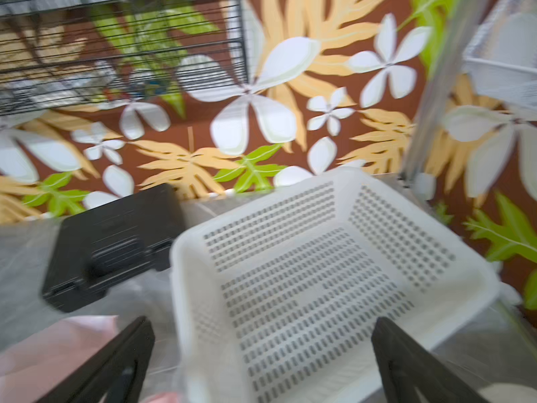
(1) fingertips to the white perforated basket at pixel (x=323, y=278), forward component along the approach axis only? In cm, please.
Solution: 22.3
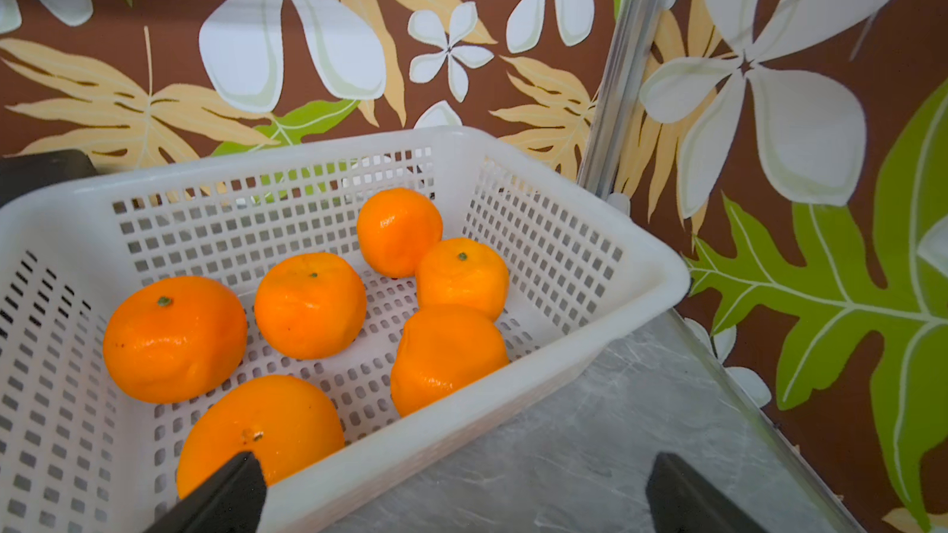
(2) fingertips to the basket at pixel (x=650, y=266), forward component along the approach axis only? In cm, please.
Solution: 15.3
